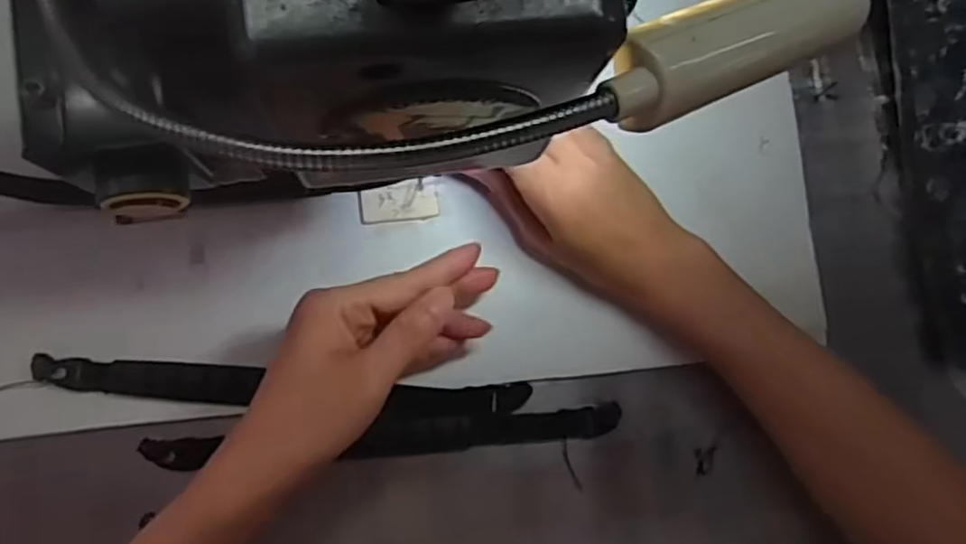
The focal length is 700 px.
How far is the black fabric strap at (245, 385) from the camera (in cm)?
34.4
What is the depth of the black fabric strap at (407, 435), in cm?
34.7
